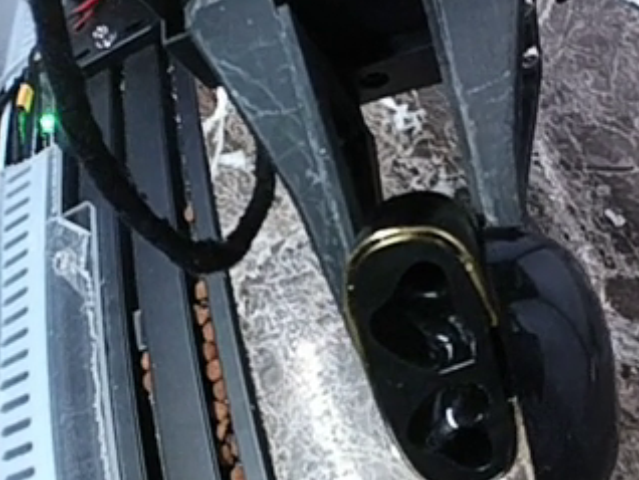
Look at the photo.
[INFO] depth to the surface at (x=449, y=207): 0.113 m
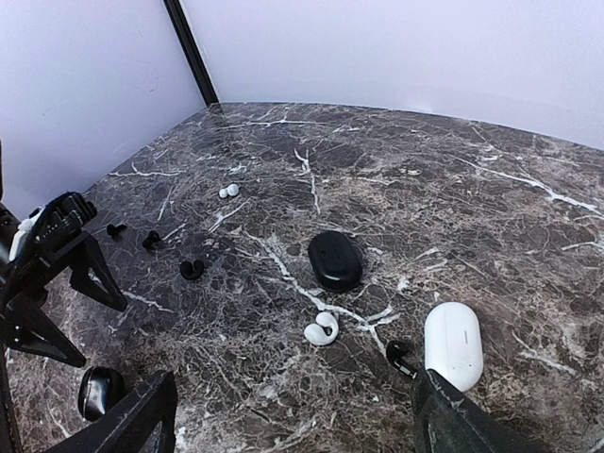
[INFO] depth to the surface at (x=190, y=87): 0.837 m
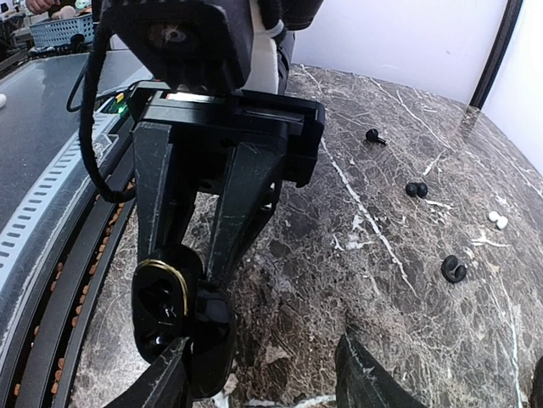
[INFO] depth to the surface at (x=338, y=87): 0.503 m
